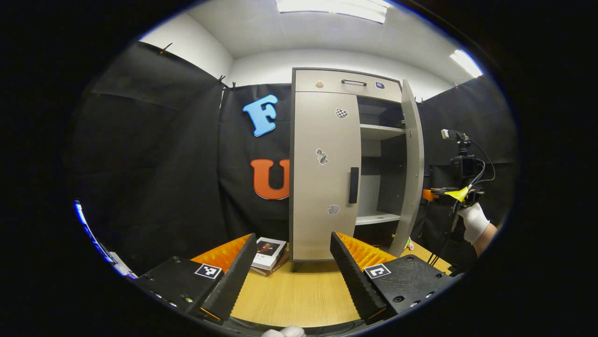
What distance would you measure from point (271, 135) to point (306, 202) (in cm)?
62.5

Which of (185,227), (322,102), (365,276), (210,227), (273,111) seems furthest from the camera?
(273,111)

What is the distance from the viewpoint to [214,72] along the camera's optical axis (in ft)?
3.417

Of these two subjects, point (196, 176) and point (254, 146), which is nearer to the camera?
point (196, 176)

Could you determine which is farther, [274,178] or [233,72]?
[233,72]

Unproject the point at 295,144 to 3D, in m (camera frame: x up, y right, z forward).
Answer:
(0.097, -0.006, 0.482)

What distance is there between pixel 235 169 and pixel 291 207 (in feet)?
1.920

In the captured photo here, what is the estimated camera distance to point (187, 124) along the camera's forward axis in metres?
0.603

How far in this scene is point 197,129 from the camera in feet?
2.249

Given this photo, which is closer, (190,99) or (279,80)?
(190,99)

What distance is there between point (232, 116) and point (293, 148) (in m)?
0.708

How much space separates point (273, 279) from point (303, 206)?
1.408 ft

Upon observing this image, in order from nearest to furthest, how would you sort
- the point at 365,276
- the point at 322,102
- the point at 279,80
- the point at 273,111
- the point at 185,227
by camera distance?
the point at 365,276 → the point at 322,102 → the point at 185,227 → the point at 273,111 → the point at 279,80

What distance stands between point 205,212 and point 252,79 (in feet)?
4.885

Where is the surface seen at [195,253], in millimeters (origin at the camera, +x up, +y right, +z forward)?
(-545, -594, 590)

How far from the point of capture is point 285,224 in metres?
0.946

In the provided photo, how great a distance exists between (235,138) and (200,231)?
70.7 cm

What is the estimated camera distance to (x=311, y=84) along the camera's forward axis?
0.473 meters

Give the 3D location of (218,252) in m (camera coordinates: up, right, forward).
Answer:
(-0.077, -0.067, 0.096)

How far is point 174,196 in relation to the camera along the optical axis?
1.786ft

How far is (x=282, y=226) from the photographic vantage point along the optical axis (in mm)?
946

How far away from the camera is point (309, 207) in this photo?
19.45 inches

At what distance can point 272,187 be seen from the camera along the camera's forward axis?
3.087ft
